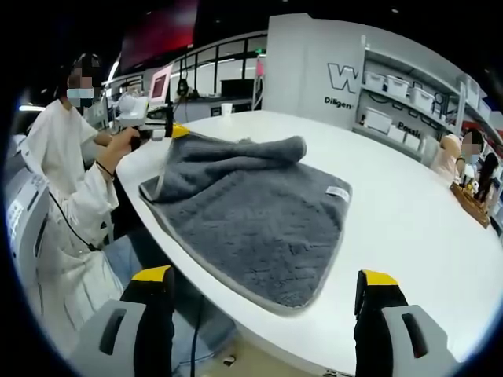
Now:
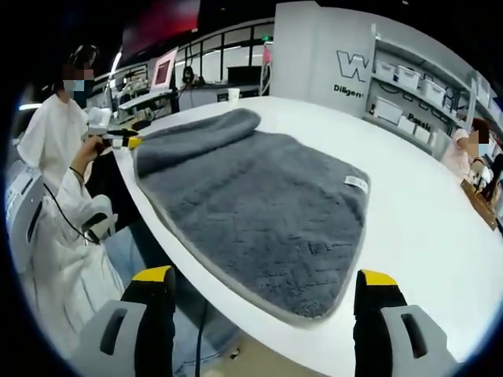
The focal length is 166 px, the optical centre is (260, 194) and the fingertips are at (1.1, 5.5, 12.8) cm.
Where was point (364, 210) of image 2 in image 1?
[343, 216]
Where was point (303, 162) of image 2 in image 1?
[289, 175]
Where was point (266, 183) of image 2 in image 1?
[254, 194]
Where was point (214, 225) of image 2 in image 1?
[208, 230]
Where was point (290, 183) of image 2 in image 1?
[275, 194]
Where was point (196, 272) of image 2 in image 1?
[192, 269]
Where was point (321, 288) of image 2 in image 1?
[300, 282]
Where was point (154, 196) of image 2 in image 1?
[155, 205]
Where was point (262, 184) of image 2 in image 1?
[251, 196]
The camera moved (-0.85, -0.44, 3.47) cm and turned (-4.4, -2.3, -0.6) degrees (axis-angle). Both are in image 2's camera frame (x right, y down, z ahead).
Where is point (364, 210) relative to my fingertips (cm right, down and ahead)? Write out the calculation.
Match in image 1: (343, 216)
Lens distortion: too large to triangulate
Depth by eye ≈ 22.0 cm
Right of the camera ≈ 16.3 cm
Down from the camera ≈ 2.5 cm
Offset = (right, down, depth) - fingertips = (16.3, 2.5, 22.0) - (1.1, 5.5, 12.8) = (15.2, -3.0, 9.2) cm
Between the fingers? no
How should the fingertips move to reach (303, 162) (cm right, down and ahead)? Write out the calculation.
Match in image 1: (289, 175)
Lens distortion: small
With the camera's turn undone = (289, 175) rotated by (4.4, 2.3, 0.6) degrees = (297, 162)
Disparity in x = 297 - 303 = -6 px, too small to triangulate
Depth by eye ≈ 31.6 cm
Right of the camera ≈ 8.7 cm
Down from the camera ≈ -6.4 cm
Offset = (right, down, depth) - fingertips = (8.7, -6.4, 31.6) - (1.1, 5.5, 12.8) = (7.6, -11.9, 18.8) cm
Between the fingers? no
